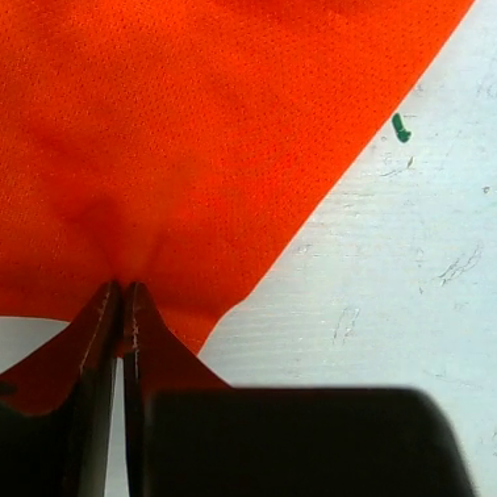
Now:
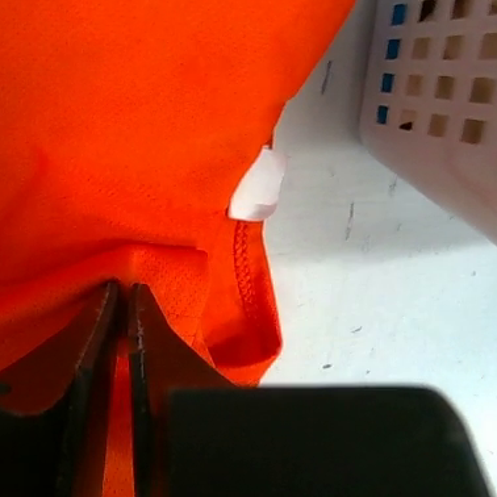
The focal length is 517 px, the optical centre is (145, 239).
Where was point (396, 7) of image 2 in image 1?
out of view
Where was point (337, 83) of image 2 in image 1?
out of view
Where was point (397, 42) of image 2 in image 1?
out of view
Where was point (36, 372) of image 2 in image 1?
on the gripper
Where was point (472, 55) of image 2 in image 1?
out of view
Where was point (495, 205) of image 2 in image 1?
out of view
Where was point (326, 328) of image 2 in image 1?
out of view
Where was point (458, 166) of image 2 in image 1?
out of view
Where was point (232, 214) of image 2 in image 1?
out of view
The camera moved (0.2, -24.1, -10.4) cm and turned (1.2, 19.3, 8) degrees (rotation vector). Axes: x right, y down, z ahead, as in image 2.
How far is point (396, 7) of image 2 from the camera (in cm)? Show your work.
In image 1: out of view, so can't triangulate
Depth by eye ≈ 16.4 cm
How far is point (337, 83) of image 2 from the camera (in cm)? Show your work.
In image 1: out of view, so can't triangulate
Depth by eye ≈ 18.8 cm
